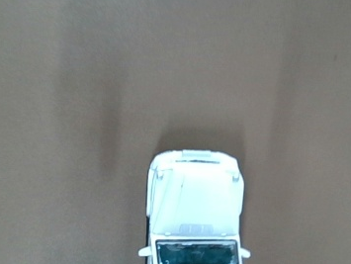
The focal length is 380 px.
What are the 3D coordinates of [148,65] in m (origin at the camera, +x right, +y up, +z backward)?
(-0.015, 0.036, -0.213)

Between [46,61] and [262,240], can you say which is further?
[262,240]

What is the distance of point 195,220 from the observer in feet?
0.64

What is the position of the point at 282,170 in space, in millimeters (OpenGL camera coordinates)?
(64, -23, -229)

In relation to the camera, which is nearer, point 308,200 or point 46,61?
point 46,61

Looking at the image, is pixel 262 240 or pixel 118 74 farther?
pixel 262 240

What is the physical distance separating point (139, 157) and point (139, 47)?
0.200ft

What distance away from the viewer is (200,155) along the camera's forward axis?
0.20 meters

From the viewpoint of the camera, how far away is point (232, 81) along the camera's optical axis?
218 millimetres

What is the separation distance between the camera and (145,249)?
0.631 ft

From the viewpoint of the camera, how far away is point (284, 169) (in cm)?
22.9

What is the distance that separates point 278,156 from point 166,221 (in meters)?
0.08

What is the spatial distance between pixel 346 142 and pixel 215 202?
0.310 feet

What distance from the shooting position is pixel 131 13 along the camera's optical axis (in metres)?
0.21

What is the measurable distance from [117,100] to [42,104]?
0.04 metres

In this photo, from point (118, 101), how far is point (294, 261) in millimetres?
149

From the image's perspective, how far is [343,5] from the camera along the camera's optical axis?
8.54 inches

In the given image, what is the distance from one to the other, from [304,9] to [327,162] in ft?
0.30

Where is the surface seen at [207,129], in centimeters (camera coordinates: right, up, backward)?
(1.8, 0.2, -22.1)

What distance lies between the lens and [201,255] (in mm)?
187

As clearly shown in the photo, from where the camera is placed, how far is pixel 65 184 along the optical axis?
0.22m
